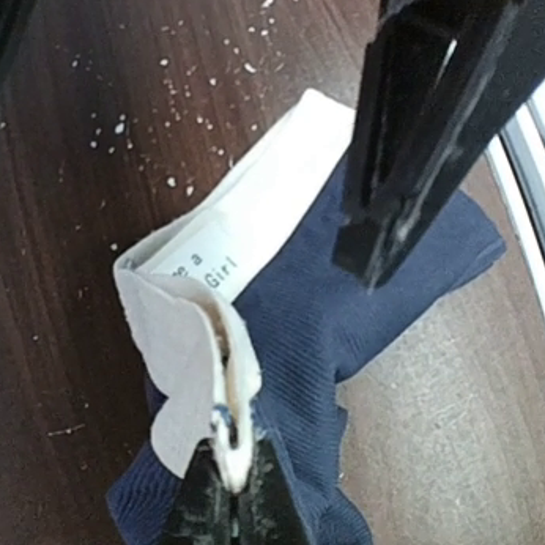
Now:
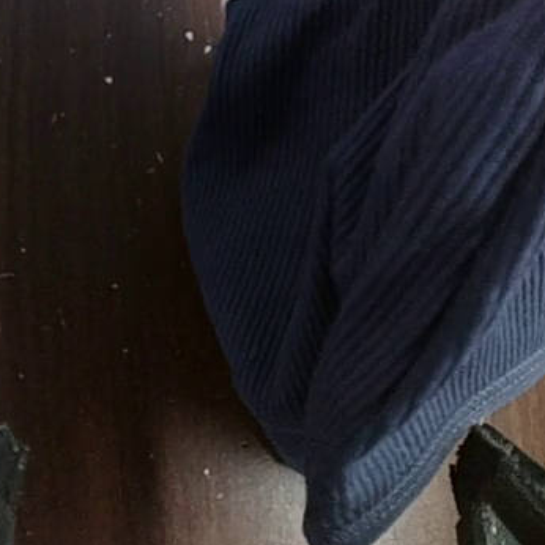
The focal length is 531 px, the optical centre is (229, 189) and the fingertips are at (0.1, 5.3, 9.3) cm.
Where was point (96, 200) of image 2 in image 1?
[131, 354]
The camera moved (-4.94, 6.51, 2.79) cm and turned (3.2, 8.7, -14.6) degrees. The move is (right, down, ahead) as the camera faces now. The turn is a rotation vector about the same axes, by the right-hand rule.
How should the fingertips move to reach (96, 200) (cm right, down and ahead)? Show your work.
Same point in image 1: (131, 354)
Lens distortion: small
With the camera's turn undone = (131, 354) rotated by (-3.2, -8.7, 14.6) degrees = (-3, 353)
Disparity in y = 353 - 200 = 153 px
Pixels from centre = 353 - 189 = 164 px
Depth = (focal length · move down - pixels from centre · move ahead) / disparity = (531 · 6.51 - 164 · 2.79) / 153 = (3456.81 - 457.56) / 153 = 2999.25 / 153 = 19.6 cm
Right of the camera = (x - centre x) · depth / focal length = (96 - 229) · 19.6 / 531 = -4.9 cm
Down from the camera = (y - centre y) · depth / focal length = (200 - 189) · 19.6 / 531 = 0.4 cm
Offset = (right, down, depth) - fingertips = (-4.9, 0.4, 19.6) - (0.1, 5.3, 9.3) = (-5.0, -4.9, 10.3) cm
Between the fingers? no
